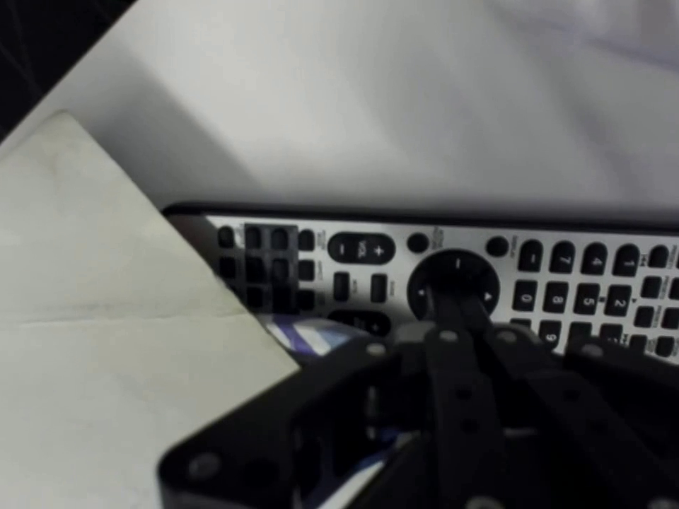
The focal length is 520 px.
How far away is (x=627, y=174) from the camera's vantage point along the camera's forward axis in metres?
0.176

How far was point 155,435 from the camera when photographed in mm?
169

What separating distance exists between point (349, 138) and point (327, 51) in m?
0.029

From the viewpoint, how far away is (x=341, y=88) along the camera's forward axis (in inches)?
6.91

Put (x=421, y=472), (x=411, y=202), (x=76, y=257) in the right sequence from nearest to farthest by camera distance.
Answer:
(x=421, y=472), (x=76, y=257), (x=411, y=202)

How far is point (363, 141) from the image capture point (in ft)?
0.590

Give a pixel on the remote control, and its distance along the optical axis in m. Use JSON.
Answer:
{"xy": [535, 280], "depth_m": 0.174}

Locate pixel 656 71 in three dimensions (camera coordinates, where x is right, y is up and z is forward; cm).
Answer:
(10.3, 6.0, 16.6)

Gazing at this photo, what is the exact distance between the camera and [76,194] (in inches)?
6.28

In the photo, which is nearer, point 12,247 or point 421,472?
point 421,472

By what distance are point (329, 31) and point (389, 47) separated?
0.066 ft

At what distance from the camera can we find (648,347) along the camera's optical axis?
0.172 metres

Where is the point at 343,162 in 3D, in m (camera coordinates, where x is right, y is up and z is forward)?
(0.001, 0.032, 0.182)

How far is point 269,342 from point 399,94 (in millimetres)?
92

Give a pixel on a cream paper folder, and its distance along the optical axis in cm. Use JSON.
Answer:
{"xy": [35, 340], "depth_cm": 16.7}

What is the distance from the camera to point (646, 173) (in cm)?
17.6

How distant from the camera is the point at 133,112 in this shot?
0.184 meters

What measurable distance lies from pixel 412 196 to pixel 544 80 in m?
0.057
